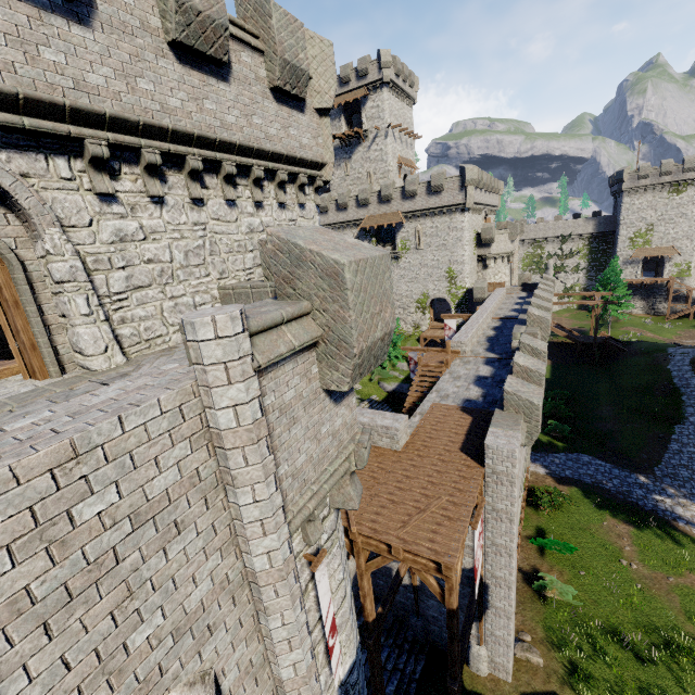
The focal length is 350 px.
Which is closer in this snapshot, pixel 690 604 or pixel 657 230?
pixel 690 604

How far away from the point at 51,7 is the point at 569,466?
3263 cm

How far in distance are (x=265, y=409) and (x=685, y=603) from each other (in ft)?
76.9

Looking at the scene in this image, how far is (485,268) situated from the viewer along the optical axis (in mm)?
43062

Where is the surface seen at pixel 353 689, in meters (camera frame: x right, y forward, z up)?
(0.13, 7.50, -7.37)

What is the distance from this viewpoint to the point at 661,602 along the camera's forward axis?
1631 centimetres

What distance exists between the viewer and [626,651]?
47.7ft

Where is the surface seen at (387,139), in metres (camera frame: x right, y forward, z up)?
(5.12, 44.91, 26.87)

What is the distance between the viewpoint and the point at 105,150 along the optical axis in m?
6.17

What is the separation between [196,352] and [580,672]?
1997 centimetres

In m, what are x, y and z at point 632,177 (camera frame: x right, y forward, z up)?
(44.01, 53.66, 26.24)

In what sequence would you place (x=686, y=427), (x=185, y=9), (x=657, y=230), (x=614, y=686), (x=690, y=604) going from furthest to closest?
(x=657, y=230) > (x=686, y=427) > (x=690, y=604) > (x=614, y=686) > (x=185, y=9)

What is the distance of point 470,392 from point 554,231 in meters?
60.5

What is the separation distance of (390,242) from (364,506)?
38197mm

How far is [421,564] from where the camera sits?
9.09 m

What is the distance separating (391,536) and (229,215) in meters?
9.52

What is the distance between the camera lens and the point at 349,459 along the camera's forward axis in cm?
593

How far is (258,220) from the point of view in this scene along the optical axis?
32.2 feet

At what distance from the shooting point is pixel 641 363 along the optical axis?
37.2 metres

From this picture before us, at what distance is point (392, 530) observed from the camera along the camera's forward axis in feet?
31.5

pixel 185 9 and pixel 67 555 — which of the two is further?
pixel 185 9

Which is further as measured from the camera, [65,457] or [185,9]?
[185,9]

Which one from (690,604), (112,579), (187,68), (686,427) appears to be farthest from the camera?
(686,427)
